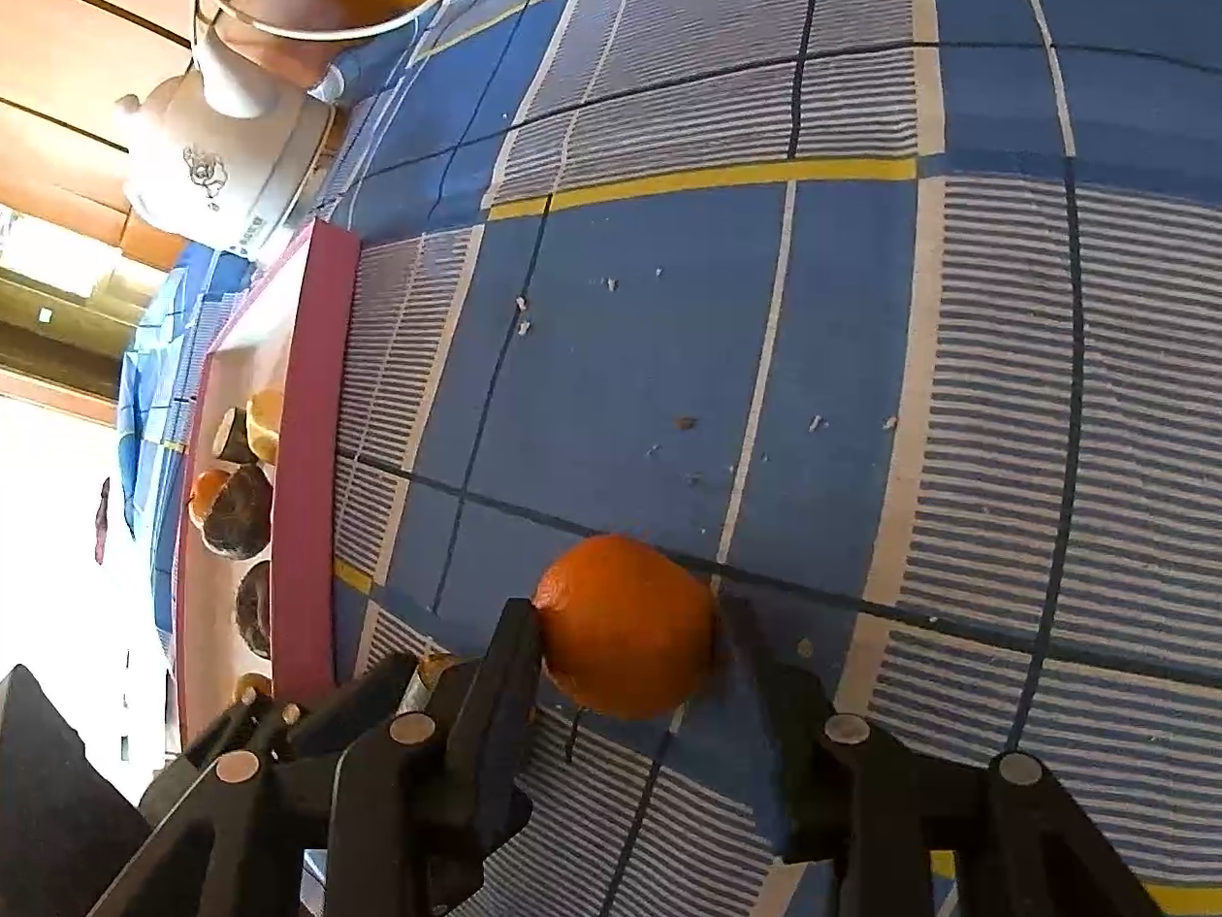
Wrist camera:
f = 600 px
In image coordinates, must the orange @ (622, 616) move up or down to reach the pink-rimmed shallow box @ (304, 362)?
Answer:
up
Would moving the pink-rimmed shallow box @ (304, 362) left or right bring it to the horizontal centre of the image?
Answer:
right
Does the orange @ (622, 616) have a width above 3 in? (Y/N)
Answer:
N
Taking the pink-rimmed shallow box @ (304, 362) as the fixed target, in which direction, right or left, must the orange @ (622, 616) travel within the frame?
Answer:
left
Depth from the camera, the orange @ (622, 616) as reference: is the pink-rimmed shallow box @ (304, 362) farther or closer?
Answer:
farther
